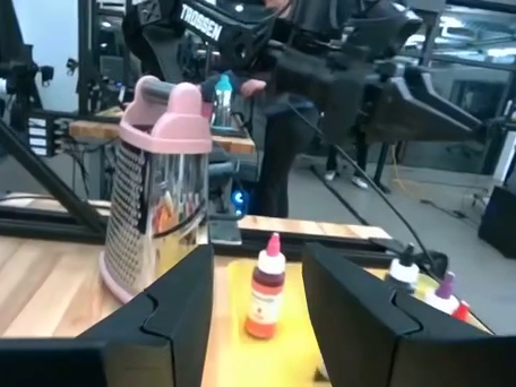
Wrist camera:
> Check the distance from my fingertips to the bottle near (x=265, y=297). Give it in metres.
0.29 m
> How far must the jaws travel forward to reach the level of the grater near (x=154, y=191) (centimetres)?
27 cm
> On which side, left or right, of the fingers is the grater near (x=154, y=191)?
Left
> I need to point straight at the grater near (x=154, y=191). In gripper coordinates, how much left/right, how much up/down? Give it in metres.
0.09 m left, then 0.07 m down
